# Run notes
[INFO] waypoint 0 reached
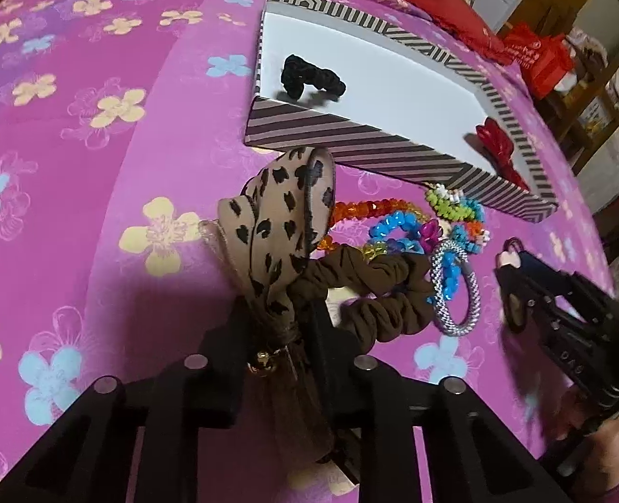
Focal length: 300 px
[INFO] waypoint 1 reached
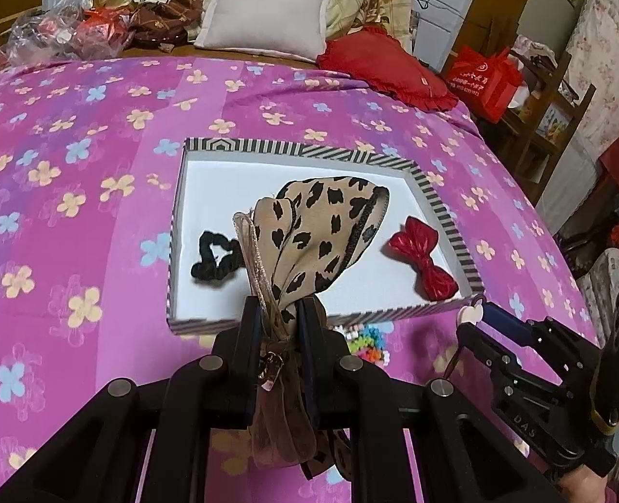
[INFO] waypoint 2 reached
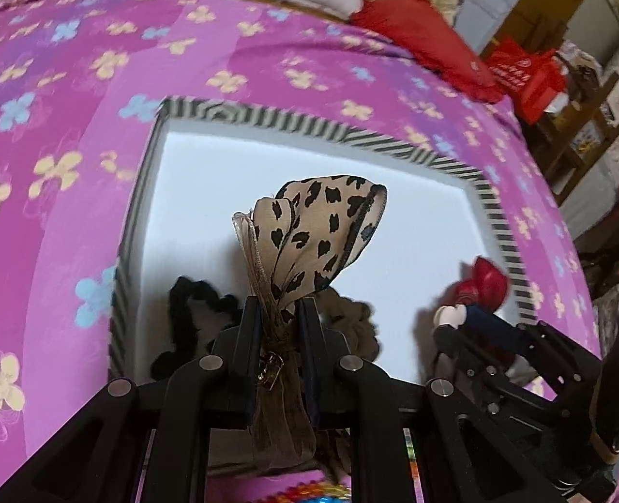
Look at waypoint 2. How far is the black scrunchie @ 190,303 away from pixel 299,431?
Looks like 8.9 centimeters.

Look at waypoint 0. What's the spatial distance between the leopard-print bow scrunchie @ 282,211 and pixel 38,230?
Best guess: 12.4 centimeters.

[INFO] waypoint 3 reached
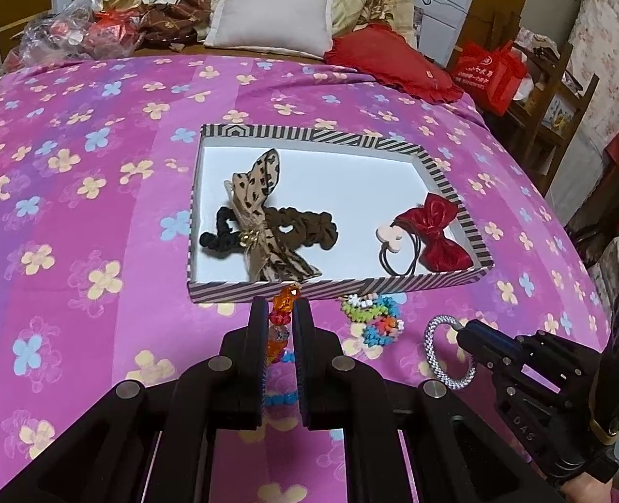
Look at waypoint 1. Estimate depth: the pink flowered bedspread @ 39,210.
Around 23.4 centimeters.

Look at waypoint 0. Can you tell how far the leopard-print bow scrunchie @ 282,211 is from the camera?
It's 10.2 centimeters away.

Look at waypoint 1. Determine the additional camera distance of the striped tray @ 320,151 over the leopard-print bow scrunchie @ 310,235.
Approximately 26.3 centimeters.

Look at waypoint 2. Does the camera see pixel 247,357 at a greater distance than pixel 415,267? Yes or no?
no

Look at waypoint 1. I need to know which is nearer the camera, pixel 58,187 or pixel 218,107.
Closer: pixel 58,187

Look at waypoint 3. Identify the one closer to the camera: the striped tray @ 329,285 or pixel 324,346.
Pixel 324,346 is in front.

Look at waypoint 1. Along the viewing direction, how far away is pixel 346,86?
That's 61.6 centimeters.

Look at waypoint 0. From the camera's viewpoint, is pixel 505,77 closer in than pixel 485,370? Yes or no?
no

